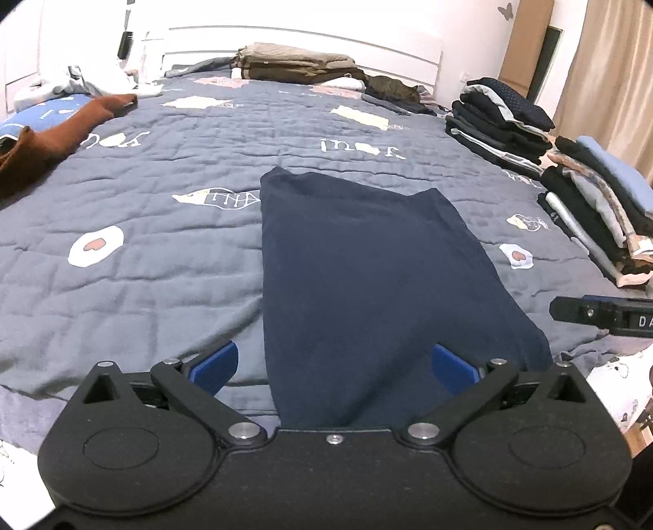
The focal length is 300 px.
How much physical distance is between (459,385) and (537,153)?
1106mm

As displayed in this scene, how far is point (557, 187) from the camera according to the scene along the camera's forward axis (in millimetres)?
589

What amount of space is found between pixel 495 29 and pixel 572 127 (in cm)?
99.2

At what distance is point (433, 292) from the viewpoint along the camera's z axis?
10.15 inches

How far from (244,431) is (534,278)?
43.7 cm

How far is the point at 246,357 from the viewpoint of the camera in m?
0.205

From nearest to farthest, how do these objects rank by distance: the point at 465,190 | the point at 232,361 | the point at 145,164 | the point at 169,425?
1. the point at 169,425
2. the point at 232,361
3. the point at 145,164
4. the point at 465,190

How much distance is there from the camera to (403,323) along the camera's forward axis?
0.760 ft

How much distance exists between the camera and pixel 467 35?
150.7cm

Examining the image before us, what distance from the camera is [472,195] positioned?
0.560 metres

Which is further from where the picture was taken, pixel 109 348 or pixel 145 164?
pixel 145 164

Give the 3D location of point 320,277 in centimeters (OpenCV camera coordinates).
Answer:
(-1.2, 0.7, 25.4)

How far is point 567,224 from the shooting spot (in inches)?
22.25

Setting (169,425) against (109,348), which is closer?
(169,425)

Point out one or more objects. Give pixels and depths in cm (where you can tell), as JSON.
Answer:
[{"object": "brown garment", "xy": [53, 135]}, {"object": "white headboard", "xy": [306, 36], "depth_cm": 137.6}, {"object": "grey quilt", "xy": [163, 253], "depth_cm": 25.9}, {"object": "navy garment", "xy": [359, 285], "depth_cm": 25.5}]

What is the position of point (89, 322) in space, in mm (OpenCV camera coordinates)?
(-197, 44, 183)

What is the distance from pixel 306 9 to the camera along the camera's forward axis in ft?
4.165

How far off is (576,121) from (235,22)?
203.6 centimetres
